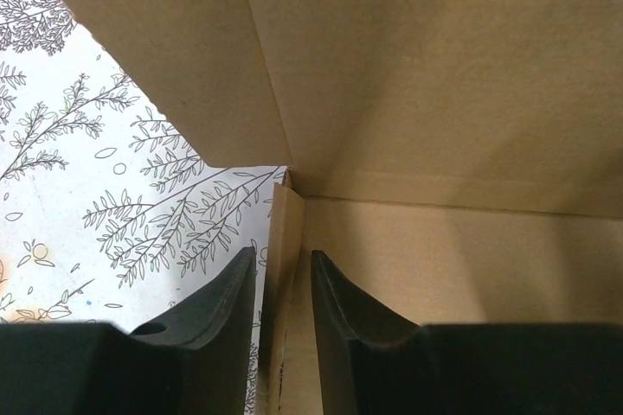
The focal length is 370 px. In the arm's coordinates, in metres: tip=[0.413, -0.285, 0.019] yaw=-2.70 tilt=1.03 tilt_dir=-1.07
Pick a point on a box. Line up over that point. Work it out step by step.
Box: pixel (452, 116)
Where the gripper would land: (285, 258)
Gap right in the picture ≈ 0.048 m
Gap up in the picture ≈ 0.032 m
Picture right, in the arm's axes = (cos(yaw), sin(yaw)) = (cos(-2.70), sin(-2.70)) = (-0.904, -0.427)
Picture up, in the arm's axes = (-sin(yaw), cos(yaw)) = (0.427, -0.904)
Move = gap right × picture right + gap up × picture up = 0.048 × (-0.904, -0.427) + 0.032 × (0.427, -0.904) = (-0.030, -0.049) m
Goal = tip + move = (0.413, -0.285) + (-0.030, -0.049) = (0.383, -0.334) m
Length of the move = √((-0.030)² + (-0.049)²) = 0.057 m
Already lined up (within 0.02 m)? 0.057 ≥ 0.02, so no
